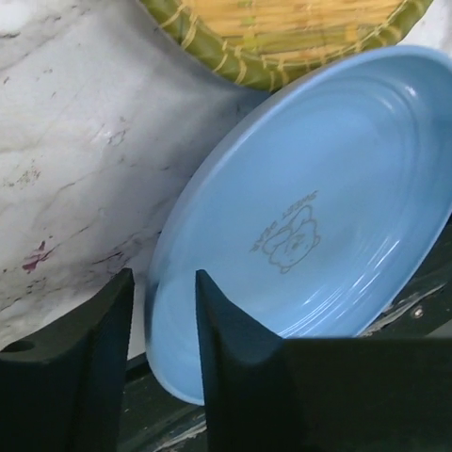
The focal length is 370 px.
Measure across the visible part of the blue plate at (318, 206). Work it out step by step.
Actual span ≈ 17.8 cm
Edges: (168, 390), (442, 53)
Span in the image = √((442 - 168)² + (390 - 53)²) = 434 px
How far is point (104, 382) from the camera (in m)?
0.087
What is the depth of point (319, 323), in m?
0.241
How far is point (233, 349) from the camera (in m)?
0.071
